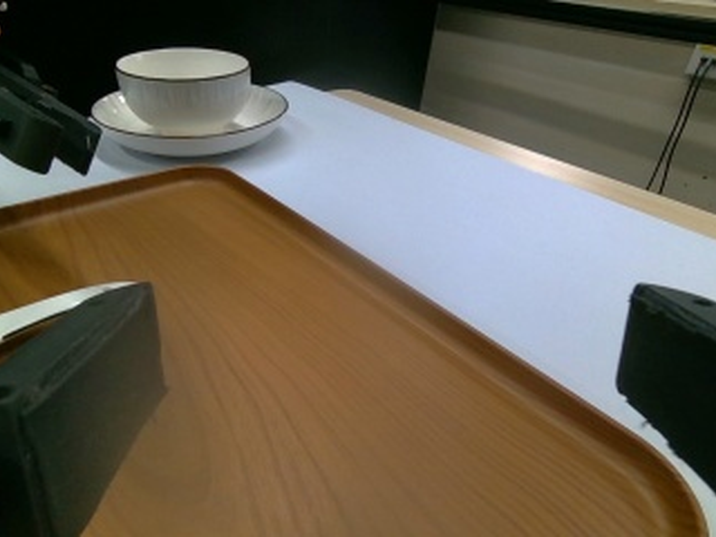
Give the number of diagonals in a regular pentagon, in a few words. Five diagonals
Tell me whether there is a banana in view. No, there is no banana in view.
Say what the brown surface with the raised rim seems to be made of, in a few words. Wood or wood-look material
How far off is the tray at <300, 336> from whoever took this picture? approximately 0.240 m
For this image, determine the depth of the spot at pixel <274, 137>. approximately 0.480 m
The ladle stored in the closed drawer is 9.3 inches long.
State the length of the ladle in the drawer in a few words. 9.3 inches
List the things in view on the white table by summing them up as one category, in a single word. Tableware
